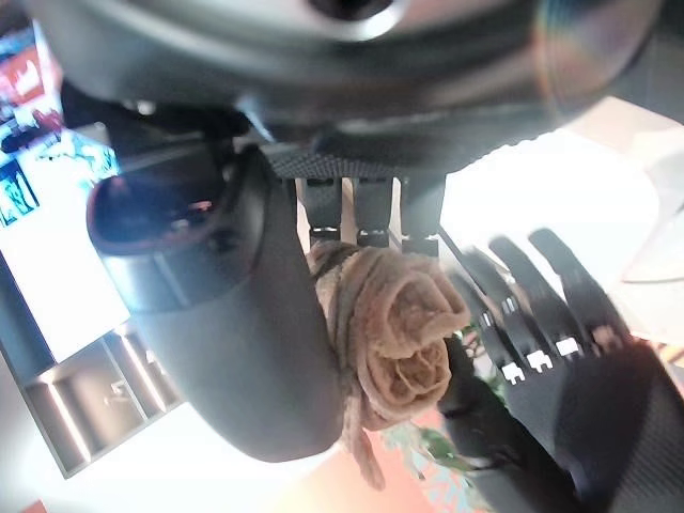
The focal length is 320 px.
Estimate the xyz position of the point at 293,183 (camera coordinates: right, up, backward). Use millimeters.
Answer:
(-14, 26, -98)

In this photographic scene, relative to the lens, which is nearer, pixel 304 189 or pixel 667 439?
pixel 304 189

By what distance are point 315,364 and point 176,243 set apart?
5.0 cm

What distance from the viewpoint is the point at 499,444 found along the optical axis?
0.26 m

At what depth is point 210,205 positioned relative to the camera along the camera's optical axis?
0.06 metres

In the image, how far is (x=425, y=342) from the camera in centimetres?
10.1

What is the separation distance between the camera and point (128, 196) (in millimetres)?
63

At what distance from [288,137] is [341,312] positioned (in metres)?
0.06

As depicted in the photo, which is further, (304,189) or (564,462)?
(564,462)

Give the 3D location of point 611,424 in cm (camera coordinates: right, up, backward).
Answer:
(19.9, -11.5, -23.3)

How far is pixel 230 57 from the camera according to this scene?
0.146 ft

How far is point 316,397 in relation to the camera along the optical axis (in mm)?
93

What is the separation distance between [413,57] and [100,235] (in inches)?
2.41

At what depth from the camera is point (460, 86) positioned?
45 millimetres

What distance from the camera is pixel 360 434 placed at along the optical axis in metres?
0.12

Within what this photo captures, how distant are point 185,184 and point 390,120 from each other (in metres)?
0.04

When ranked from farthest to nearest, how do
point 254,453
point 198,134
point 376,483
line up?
point 376,483 → point 254,453 → point 198,134

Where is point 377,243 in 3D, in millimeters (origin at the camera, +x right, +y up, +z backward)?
(17, 11, -143)

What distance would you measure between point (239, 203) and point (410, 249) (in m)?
0.08

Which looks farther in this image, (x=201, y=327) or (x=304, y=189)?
(x=304, y=189)

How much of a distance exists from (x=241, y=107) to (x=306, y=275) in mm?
44

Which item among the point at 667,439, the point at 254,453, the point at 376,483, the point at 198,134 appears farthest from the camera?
the point at 667,439

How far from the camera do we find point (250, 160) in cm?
6.5
